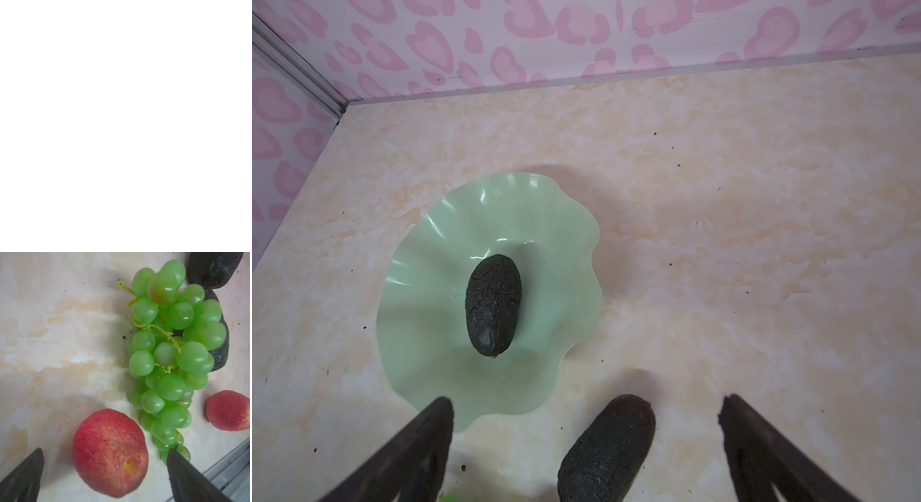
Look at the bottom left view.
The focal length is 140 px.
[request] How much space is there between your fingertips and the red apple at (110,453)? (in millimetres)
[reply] 11 millimetres
